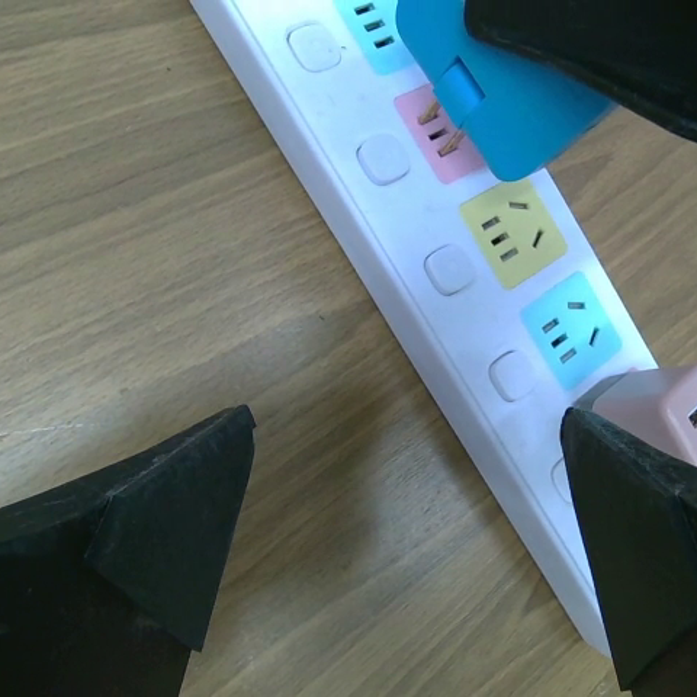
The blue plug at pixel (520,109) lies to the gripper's right.
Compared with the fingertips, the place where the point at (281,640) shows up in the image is lower.
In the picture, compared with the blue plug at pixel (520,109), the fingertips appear lower.
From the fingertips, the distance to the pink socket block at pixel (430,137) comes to 4.0in.
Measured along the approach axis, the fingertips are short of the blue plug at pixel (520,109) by 2.7in.
